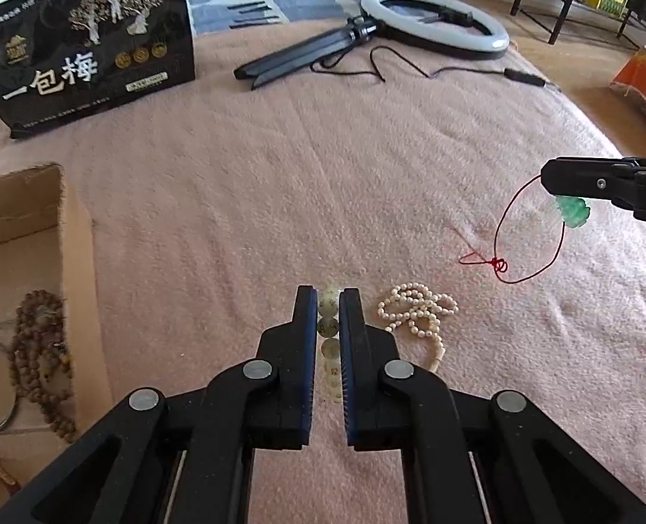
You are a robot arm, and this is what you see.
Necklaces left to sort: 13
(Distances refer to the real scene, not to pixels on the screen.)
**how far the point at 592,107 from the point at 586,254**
approximately 121.1cm

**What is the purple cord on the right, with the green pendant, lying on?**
The cord is red; a pinkish blanket.

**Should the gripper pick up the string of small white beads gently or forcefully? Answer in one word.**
Gently

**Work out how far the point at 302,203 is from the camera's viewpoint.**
approximately 27.2cm

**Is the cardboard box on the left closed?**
No, it's open.

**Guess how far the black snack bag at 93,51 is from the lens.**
approximately 26.0cm

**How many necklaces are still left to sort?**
There are 13 necklaces left to sort.

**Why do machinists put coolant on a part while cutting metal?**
It carries away heat and reduces friction, which helps the cutting tool last longer.

